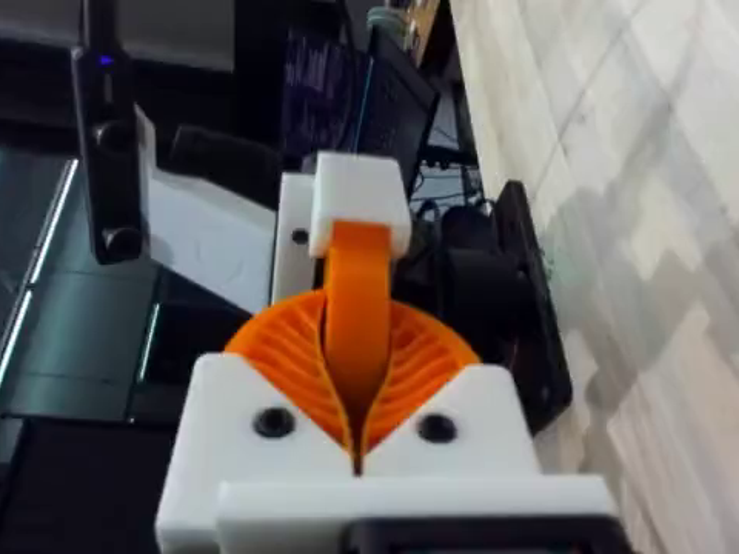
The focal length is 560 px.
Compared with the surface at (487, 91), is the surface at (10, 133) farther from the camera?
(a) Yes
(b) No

a

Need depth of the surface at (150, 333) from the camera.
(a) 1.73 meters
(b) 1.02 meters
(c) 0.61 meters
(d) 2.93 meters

d

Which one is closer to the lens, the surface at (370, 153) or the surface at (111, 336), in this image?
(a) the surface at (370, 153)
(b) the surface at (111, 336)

a

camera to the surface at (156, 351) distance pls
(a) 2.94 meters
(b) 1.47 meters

a

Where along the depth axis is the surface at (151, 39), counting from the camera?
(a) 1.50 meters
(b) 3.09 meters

b

